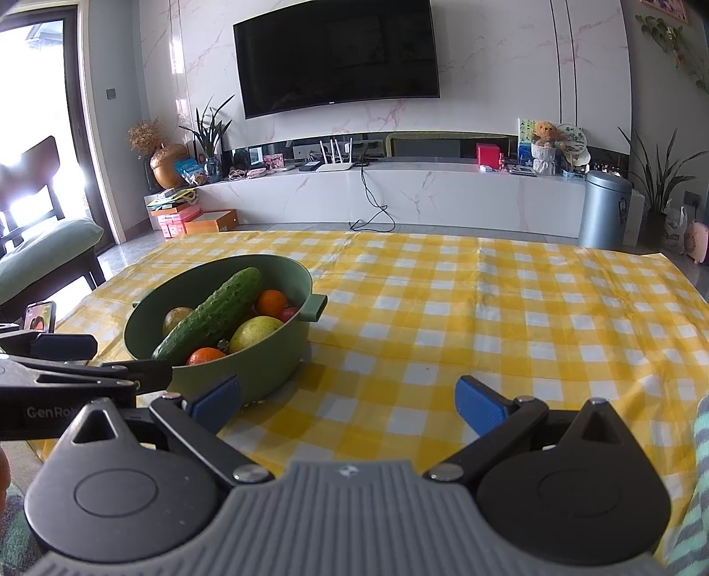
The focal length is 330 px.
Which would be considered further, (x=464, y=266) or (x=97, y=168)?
(x=97, y=168)

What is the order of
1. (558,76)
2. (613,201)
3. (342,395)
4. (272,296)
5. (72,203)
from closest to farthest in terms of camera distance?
1. (342,395)
2. (272,296)
3. (613,201)
4. (558,76)
5. (72,203)

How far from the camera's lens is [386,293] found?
1.406 ft

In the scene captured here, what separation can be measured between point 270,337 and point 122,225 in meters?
2.77

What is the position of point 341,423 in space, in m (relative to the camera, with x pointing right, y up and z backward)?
(-0.007, -0.104, -0.262)

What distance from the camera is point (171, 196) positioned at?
1.94 meters

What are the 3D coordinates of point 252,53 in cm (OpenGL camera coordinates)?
(-59.5, 149.9, -156.6)

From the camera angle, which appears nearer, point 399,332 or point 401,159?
point 399,332

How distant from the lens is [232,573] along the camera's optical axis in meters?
0.03

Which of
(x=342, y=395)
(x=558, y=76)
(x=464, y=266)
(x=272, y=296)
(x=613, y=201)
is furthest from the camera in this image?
(x=558, y=76)

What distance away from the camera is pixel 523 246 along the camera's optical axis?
20.00 inches

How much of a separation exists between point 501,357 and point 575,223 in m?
1.57

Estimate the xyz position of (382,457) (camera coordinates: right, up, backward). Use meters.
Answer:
(0.024, -0.120, -0.231)

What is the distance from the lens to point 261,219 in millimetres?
2001

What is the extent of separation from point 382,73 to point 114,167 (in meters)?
2.12

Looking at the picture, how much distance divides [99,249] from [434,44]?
9.219ft

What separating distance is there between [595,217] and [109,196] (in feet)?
10.45

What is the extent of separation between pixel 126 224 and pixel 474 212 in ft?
8.54

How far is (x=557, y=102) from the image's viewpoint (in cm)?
131.2

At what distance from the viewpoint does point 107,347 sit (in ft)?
1.24

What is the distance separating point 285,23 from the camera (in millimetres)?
1414

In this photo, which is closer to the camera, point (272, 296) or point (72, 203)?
point (272, 296)

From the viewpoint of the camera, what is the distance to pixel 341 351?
34.1 centimetres
